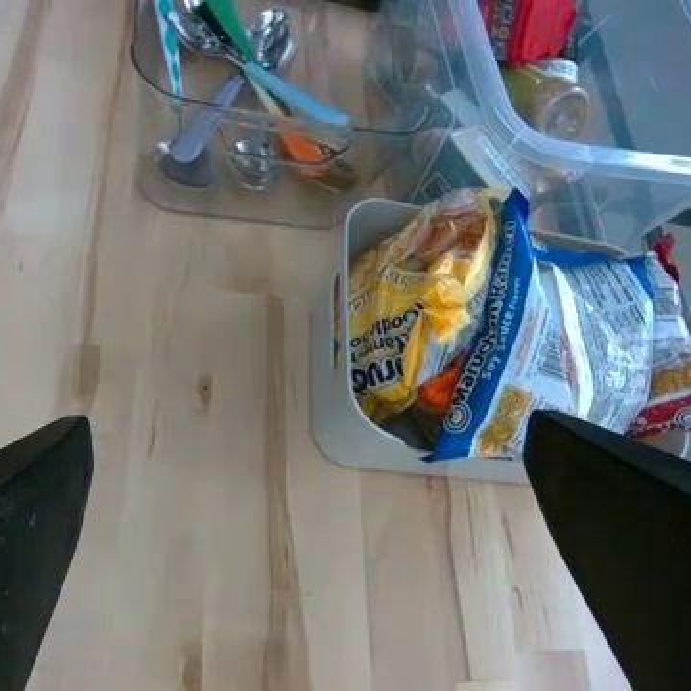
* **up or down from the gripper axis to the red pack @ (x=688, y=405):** down
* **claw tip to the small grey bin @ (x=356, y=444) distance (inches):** 8.8
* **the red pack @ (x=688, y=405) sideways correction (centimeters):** 20.5 right
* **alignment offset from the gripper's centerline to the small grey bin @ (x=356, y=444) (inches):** 1.4 right; 4.3 down
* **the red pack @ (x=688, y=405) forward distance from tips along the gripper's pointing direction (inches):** 7.5
